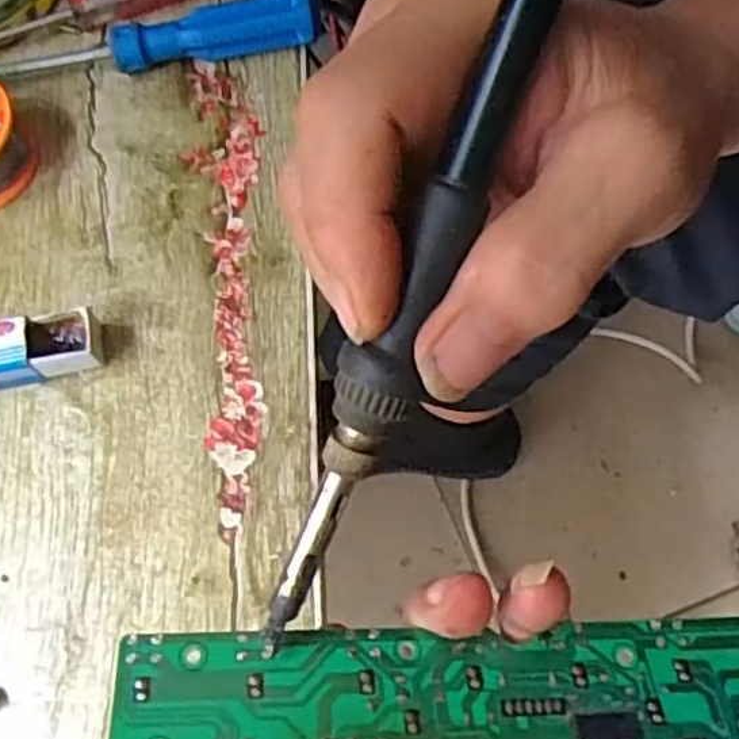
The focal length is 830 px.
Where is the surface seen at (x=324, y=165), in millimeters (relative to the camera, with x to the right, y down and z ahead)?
(-9, -41, 164)

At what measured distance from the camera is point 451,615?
8.46 inches

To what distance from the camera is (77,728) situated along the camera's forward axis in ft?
0.922

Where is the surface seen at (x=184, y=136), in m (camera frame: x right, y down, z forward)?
(-0.081, -0.102, 0.355)

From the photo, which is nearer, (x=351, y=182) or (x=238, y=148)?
(x=351, y=182)

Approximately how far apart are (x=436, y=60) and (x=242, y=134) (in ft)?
0.670

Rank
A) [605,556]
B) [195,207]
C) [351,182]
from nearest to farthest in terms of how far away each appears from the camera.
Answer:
1. [351,182]
2. [195,207]
3. [605,556]

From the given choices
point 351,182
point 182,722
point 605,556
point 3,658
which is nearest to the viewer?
point 351,182

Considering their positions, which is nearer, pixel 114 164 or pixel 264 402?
pixel 264 402

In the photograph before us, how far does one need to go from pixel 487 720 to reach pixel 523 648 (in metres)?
0.021

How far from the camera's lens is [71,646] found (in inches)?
11.39

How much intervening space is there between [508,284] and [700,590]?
26.00 inches

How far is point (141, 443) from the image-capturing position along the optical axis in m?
0.312

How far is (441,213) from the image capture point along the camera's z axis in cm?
17.3

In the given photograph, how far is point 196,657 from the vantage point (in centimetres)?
21.4

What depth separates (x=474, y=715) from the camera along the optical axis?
0.215 m

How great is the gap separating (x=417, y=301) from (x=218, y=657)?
108 mm

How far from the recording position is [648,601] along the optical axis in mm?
736

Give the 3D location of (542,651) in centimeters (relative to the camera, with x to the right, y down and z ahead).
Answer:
(4.6, 7.4, 22.7)

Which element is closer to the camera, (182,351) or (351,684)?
(351,684)

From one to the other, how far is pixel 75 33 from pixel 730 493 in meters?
0.667

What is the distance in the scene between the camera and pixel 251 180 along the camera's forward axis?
1.139ft

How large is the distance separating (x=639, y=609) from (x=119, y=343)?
56.9 centimetres
